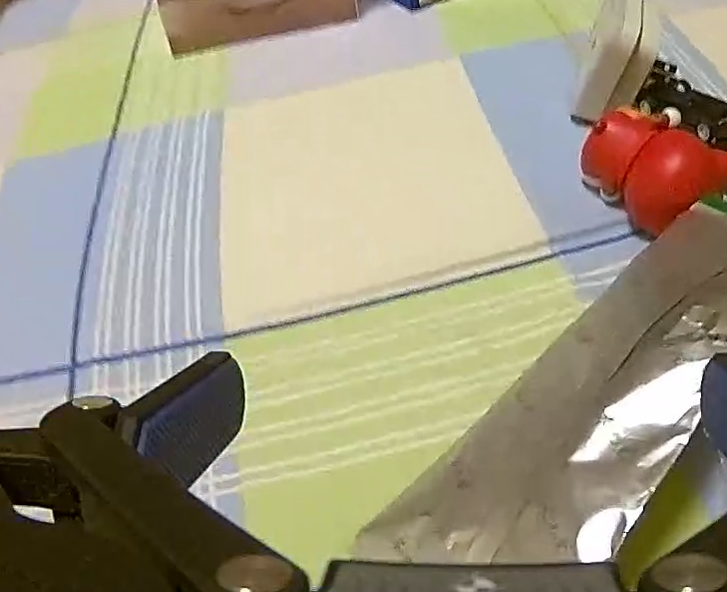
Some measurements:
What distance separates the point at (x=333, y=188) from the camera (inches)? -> Around 14.7 inches
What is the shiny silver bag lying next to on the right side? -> A rounded red object
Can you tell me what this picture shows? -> A robot gripper is over a pastel checked cloth with a shiny silver bag, a rounded red object and a few other items around the edges.
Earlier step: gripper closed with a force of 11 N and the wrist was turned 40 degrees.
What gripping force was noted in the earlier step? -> 11 N
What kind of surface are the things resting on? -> They are on a cloth with a checked pattern in pastel blue, green and cream.
